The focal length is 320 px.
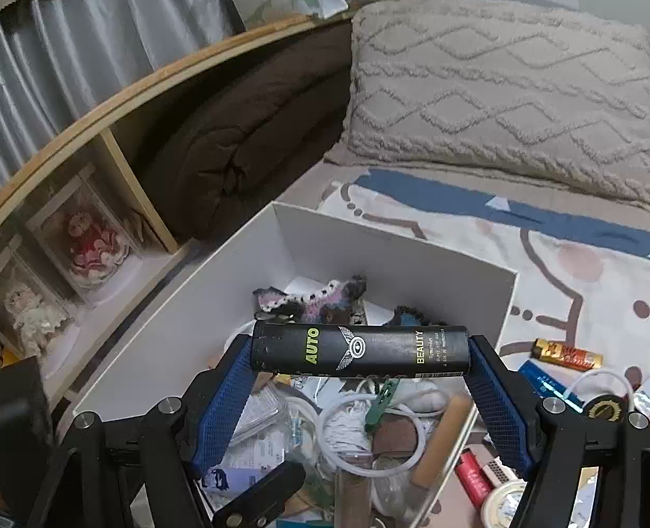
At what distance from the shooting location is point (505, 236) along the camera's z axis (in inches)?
14.14

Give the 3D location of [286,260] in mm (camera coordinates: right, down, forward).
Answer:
(-47, -4, 397)

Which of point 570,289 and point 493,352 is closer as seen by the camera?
point 493,352

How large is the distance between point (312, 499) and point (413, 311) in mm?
203

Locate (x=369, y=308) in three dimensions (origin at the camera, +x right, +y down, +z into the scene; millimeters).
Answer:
(49, 49, 358)

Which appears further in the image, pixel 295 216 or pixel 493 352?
pixel 295 216

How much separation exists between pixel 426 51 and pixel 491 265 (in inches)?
18.68

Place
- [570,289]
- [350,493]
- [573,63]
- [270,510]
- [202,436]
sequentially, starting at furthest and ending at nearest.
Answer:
[573,63]
[570,289]
[350,493]
[270,510]
[202,436]

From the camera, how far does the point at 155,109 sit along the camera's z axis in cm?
60.6

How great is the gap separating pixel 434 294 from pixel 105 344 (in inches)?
20.37

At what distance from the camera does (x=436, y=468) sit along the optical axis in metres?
0.18

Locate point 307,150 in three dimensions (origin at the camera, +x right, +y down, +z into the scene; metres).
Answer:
(-0.038, -0.219, 0.605)

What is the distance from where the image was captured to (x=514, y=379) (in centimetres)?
7.8

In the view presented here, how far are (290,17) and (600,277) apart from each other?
749 millimetres

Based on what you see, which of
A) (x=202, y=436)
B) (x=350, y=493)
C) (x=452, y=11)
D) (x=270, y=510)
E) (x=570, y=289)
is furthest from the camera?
(x=452, y=11)

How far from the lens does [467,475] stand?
209mm

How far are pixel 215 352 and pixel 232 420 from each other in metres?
0.27

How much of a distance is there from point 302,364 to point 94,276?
22.36 inches

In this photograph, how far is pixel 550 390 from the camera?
23.1 centimetres

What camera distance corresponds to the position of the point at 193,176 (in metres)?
0.45

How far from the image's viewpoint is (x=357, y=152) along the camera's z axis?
0.62 metres

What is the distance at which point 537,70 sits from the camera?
38.9cm

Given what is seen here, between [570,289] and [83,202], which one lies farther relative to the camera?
[83,202]
